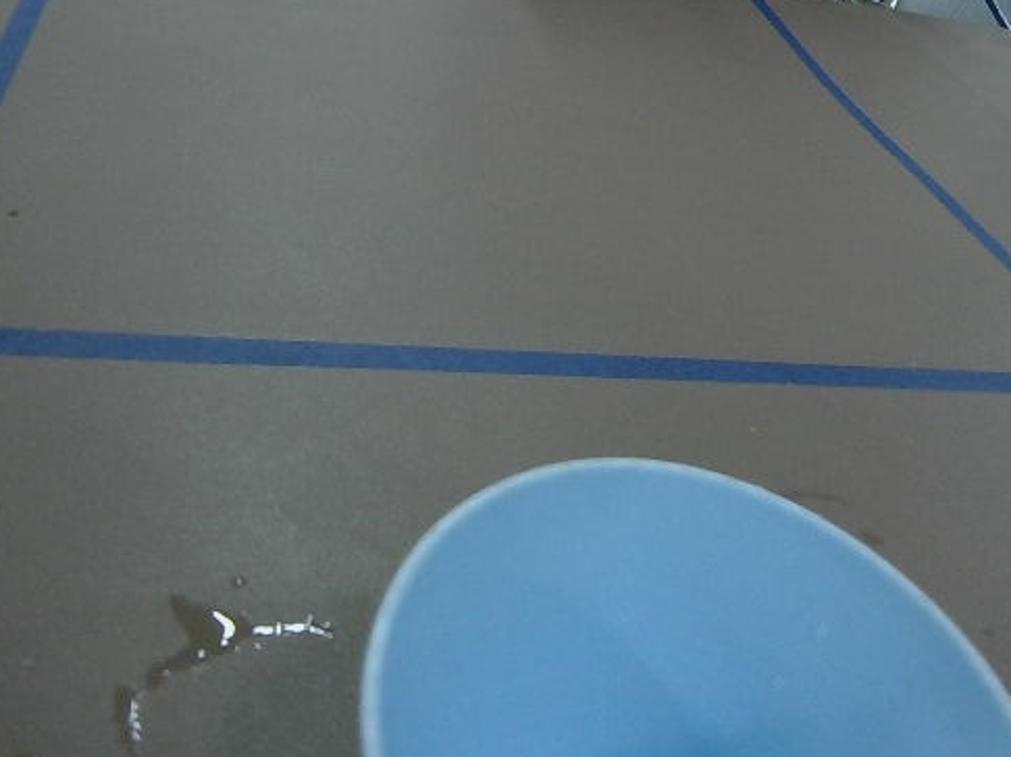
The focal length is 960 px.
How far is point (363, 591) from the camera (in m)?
0.207
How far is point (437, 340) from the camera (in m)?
0.279
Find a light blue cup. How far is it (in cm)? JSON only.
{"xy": [616, 639], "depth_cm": 16.1}
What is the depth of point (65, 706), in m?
0.173
